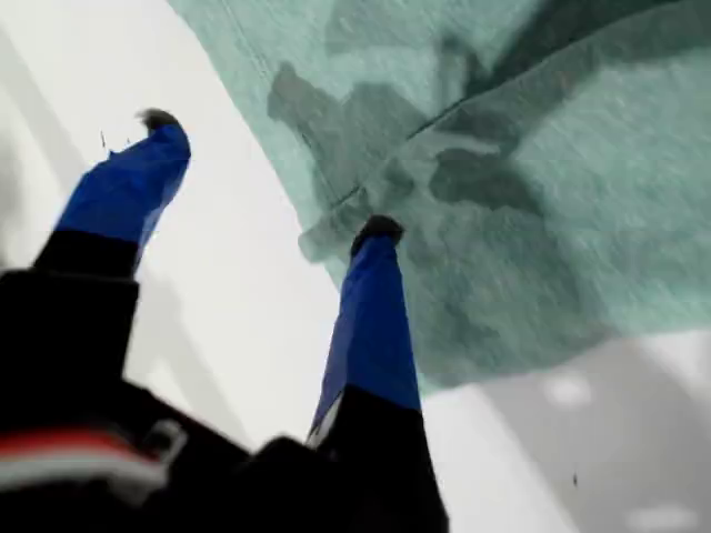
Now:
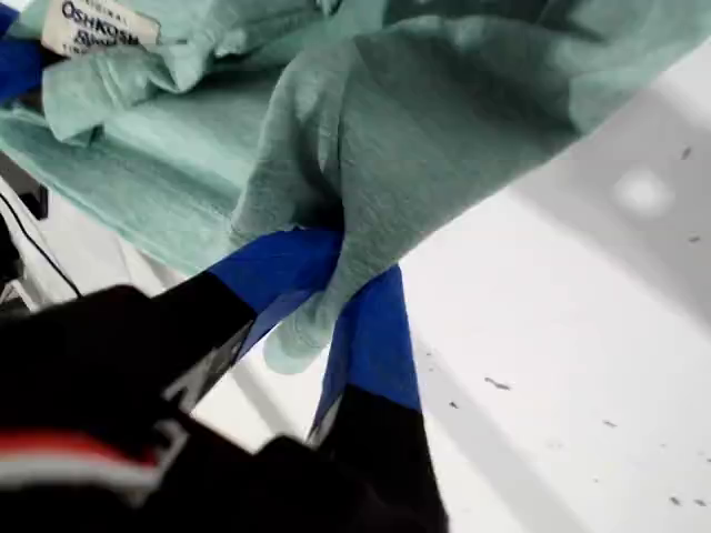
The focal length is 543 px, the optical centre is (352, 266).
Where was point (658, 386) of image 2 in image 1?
out of view
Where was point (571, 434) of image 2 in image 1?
out of view
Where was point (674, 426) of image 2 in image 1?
out of view
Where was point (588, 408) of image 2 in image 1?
out of view
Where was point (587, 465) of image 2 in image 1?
out of view
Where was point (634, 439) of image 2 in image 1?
out of view
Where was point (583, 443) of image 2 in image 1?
out of view
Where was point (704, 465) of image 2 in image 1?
out of view
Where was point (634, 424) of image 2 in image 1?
out of view
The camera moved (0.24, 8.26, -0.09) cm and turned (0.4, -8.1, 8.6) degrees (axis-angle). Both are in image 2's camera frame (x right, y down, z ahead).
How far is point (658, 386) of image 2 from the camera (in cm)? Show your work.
In image 1: out of view, so can't triangulate
Depth by eye: about 19.3 cm
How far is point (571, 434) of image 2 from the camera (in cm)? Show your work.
In image 1: out of view, so can't triangulate
Depth by eye: about 22.7 cm
